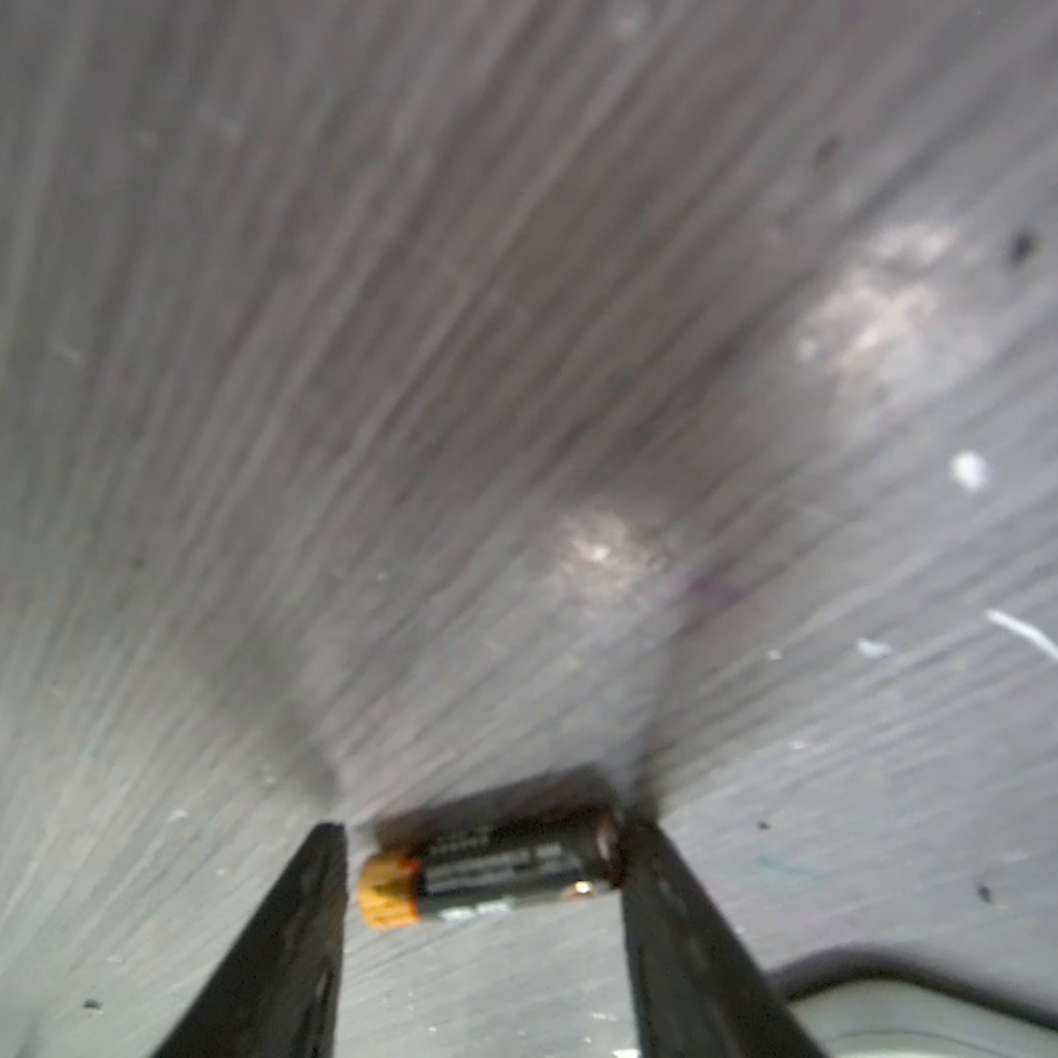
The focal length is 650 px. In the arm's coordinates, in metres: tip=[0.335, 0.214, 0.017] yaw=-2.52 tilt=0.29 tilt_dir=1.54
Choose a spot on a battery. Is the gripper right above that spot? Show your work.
Battery: at (485, 868)
Spot straight below the gripper: (479, 856)
Offset right in the image ≈ 0.001 m
Offset up in the image ≈ -0.001 m
Image right, in the arm's axes = (cos(yaw), sin(yaw)) = (cos(-2.52), sin(-2.52)) = (-0.813, -0.582)
Image up, in the arm's axes = (-sin(yaw), cos(yaw)) = (0.582, -0.813)
Move = offset right × image right + offset up × image up = 0.001 × (-0.813, -0.582) + (-0.001) × (0.582, -0.813) = (-0.001, 0.000) m
Target = tip + move = (0.335, 0.214) + (-0.001, 0.000) = (0.334, 0.214) m
Distance to move = √((-0.001)² + 0.000²) = 0.001 m
Lined up (within 0.02 m)? 0.001 < 0.02, so yes
